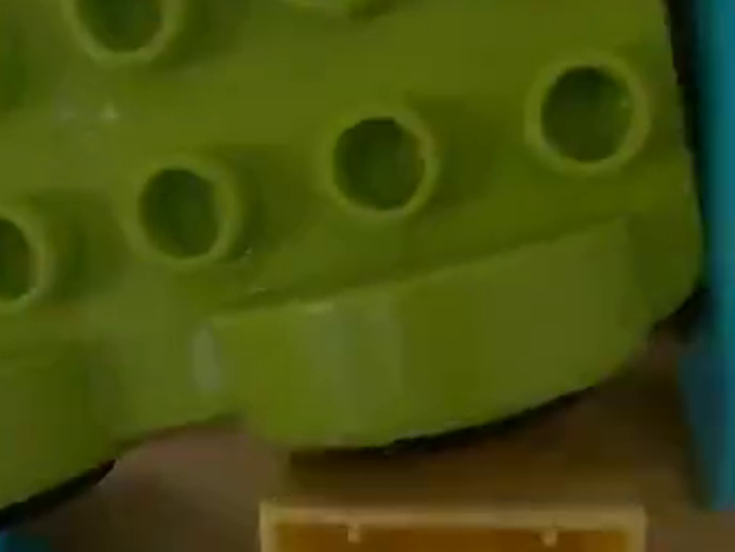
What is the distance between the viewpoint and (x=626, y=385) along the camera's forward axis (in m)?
0.090

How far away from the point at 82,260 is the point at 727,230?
5.3 centimetres

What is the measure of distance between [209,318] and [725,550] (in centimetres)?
6.4

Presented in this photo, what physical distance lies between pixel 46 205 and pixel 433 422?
0.037m

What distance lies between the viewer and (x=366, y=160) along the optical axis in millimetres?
70

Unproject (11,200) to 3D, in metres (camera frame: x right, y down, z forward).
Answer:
(-0.029, -0.006, 0.073)

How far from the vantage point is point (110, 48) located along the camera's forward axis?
0.070 meters

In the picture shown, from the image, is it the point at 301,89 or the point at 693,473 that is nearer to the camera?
the point at 301,89

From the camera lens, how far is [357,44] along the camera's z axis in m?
0.069

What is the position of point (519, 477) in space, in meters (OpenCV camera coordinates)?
(0.015, 0.019, 0.078)

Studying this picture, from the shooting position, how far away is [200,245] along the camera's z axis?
2.83 inches

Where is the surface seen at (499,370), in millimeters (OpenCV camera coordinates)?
(10, 7, 62)

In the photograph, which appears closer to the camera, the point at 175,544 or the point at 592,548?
the point at 592,548

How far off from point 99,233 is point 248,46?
20 millimetres

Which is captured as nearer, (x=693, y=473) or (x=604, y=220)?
(x=604, y=220)

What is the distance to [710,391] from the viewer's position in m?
0.073

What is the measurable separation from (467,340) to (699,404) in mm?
30

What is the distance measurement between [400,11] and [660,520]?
0.204ft

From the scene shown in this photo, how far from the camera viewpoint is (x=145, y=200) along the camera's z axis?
7.1 cm

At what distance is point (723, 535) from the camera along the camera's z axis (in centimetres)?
9.1

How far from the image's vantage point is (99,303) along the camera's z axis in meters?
0.074
